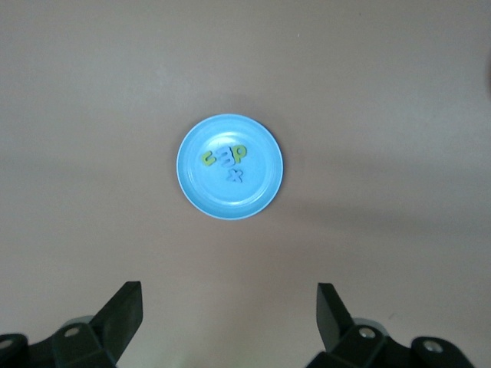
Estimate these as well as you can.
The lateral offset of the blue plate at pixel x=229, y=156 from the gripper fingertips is 2.6 centimeters left.
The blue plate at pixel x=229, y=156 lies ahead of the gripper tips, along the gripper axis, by 40.8 centimeters.
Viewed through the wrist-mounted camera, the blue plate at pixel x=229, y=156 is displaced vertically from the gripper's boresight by 8.5 centimeters up.
